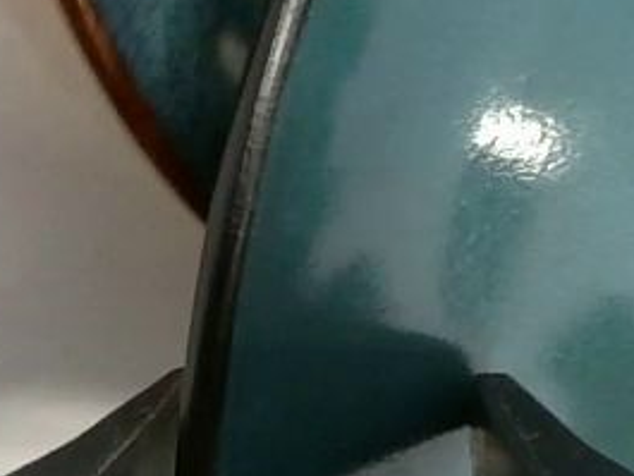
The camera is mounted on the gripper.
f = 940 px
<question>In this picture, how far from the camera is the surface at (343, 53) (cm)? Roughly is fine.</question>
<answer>Roughly 11 cm</answer>
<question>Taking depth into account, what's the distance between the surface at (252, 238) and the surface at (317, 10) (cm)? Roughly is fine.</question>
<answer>Roughly 3 cm</answer>
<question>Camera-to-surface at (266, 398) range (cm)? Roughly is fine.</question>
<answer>Roughly 12 cm</answer>
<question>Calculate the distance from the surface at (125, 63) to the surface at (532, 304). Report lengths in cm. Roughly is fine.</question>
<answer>Roughly 7 cm</answer>
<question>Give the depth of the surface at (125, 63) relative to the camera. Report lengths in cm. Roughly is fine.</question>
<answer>Roughly 10 cm</answer>
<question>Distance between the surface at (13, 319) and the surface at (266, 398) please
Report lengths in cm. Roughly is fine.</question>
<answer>Roughly 5 cm</answer>
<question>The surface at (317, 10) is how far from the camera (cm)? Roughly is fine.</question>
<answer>Roughly 11 cm</answer>
